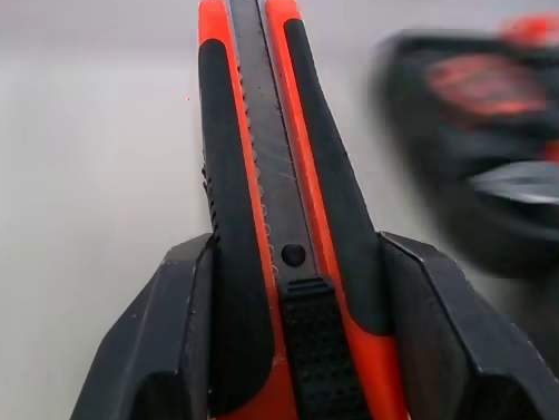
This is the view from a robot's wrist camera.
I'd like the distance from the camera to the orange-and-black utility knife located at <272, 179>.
107 millimetres.
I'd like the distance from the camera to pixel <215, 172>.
104 millimetres.
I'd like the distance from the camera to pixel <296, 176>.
107 millimetres.
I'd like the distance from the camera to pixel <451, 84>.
202 millimetres.
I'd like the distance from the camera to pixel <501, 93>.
199 millimetres.
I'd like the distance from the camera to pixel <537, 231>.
148 millimetres.
